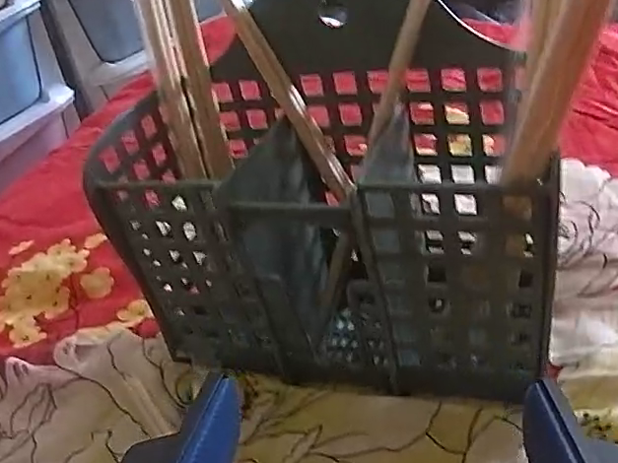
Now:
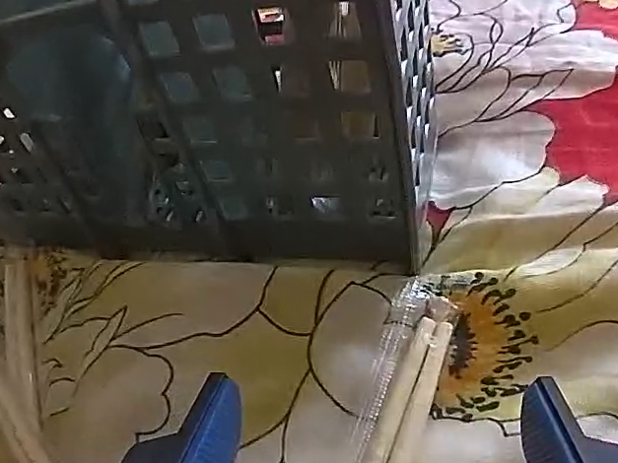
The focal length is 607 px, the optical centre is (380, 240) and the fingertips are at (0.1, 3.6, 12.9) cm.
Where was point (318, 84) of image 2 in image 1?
[495, 283]
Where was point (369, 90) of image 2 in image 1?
[529, 289]
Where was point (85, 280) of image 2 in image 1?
[281, 401]
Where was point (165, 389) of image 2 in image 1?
out of view
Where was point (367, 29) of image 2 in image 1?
[539, 253]
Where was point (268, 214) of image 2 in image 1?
[435, 364]
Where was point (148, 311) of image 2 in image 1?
[339, 429]
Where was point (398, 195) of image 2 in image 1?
[534, 358]
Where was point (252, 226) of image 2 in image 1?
[420, 371]
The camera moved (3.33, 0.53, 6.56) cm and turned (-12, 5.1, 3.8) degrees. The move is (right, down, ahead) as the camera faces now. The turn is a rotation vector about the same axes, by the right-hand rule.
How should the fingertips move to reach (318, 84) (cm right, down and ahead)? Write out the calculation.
In image 1: (495, 283)
Lens distortion: small
Without the rotation = (495, 283) rotated by (12, -5.1, -3.8) degrees = (439, 150)
Disparity in x = 439 − 318 = 121 px
Pixels from centre = 439 − 380 = 59 px
Depth = (focal length × move right − pixels from centre × move ahead) / disparity = (607 × 3.33 − 59 × 6.56) / 121 = (2021.31 − 387.04) / 121 = 1634.27 / 121 = 13.5 cm
Right of the camera = (x − centre x) × depth / focal length = (318 − 380) × 13.5 / 607 = -1.4 cm
Down from the camera = (y − centre y) × depth / focal length = (84 − 240) × 13.5 / 607 = -3.5 cm
From the fingertips = (right, down, depth) − fingertips = (-1.4, -3.5, 13.5) − (0.1, 3.6, 12.9) = (-1.5, -7.1, 0.6) cm
Between the fingers? no
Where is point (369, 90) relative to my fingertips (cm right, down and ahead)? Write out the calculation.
In image 1: (529, 289)
Lens distortion: small
Without the rotation = (529, 289) rotated by (12, -5.1, -3.8) degrees = (472, 153)
Disparity in x = 472 − 369 = 103 px
Pixels from centre = 472 − 380 = 92 px
Depth = (focal length × move right − pixels from centre × move ahead) / disparity = (607 × 3.33 − 92 × 6.56) / 103 = (2021.31 − 603.52) / 103 = 1417.79 / 103 = 13.8 cm
Right of the camera = (x − centre x) × depth / focal length = (369 − 380) × 13.8 / 607 = -0.3 cm
Down from the camera = (y − centre y) × depth / focal length = (90 − 240) × 13.8 / 607 = -3.4 cm
From the fingertips = (right, down, depth) − fingertips = (-0.3, -3.4, 13.8) − (0.1, 3.6, 12.9) = (-0.4, -7.0, 0.9) cm
Between the fingers? no
